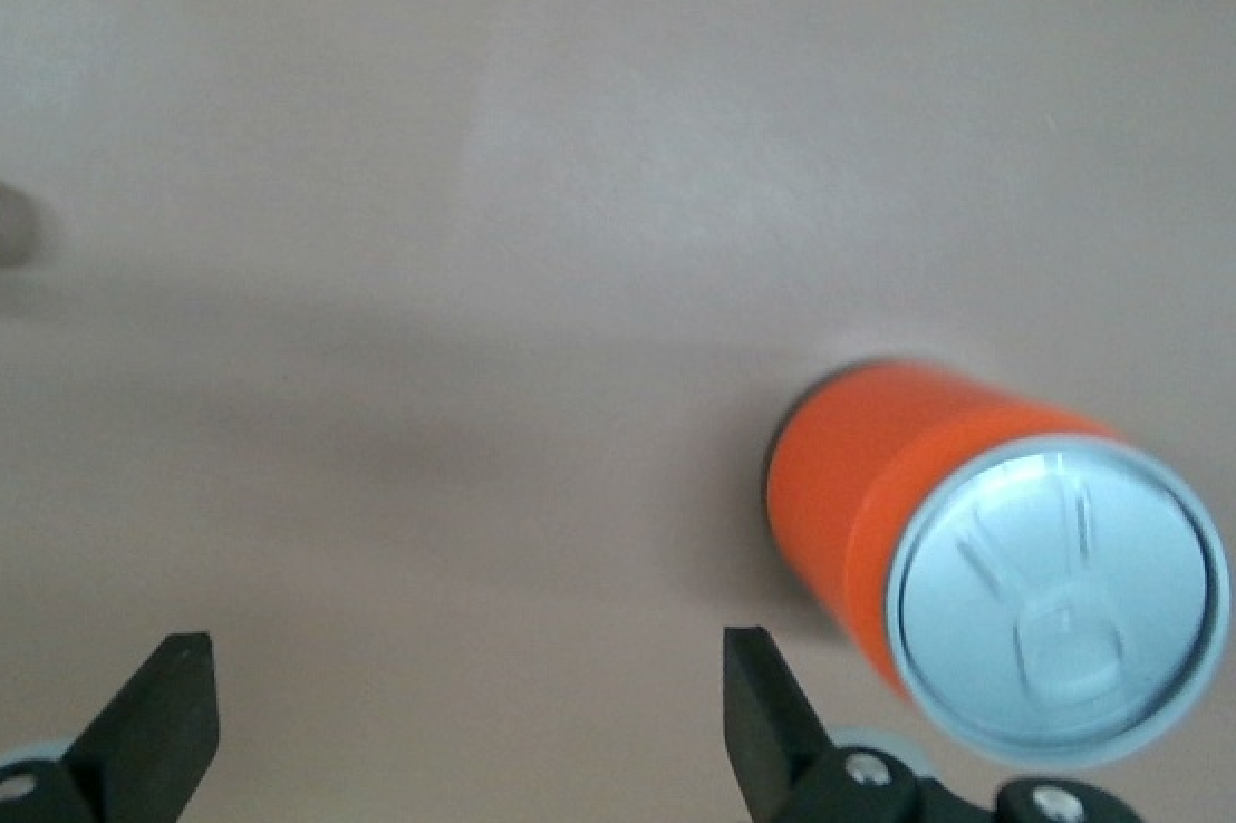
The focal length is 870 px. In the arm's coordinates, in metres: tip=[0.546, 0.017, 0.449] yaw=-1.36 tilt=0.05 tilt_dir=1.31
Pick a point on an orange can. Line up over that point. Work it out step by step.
Orange can: at (1020, 567)
Spot straight below the gripper: (537, 352)
Offset right in the image ≈ 0.241 m
Offset up in the image ≈ -0.084 m
Image right, in the arm's axes = (cos(yaw), sin(yaw)) = (cos(-1.36), sin(-1.36)) = (0.209, -0.978)
Image up, in the arm's axes = (-sin(yaw), cos(yaw)) = (0.978, 0.209)
Move = offset right × image right + offset up × image up = 0.241 × (0.209, -0.978) + (-0.084) × (0.978, 0.209) = (-0.032, -0.253) m
Goal = tip + move = (0.546, 0.017) + (-0.032, -0.253) = (0.514, -0.236) m
Length of the move = √((-0.032)² + (-0.253)²) = 0.255 m
Lined up before moving (within 0.02 m)? 0.255 ≥ 0.02, so no
